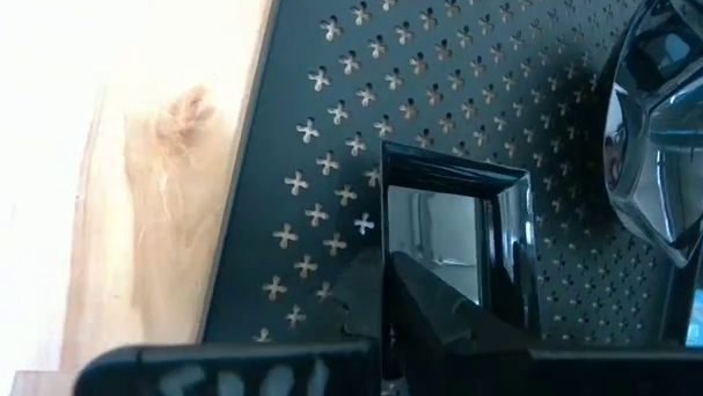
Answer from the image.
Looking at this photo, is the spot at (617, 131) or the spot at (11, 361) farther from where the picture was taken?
The spot at (617, 131)
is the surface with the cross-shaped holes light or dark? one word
Dark
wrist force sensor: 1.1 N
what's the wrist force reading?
1.1 N
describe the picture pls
A close wrist-camera view looks down past the dark gripper at shiny dark objects on a black surface with cross-shaped holes, next to pale wood.
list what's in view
A dark perforated surface, a glossy black square-rimmed object, a shiny faceted object, light wood and part of the gripper.
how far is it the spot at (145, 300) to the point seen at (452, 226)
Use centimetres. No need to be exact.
Approximately 10 centimeters
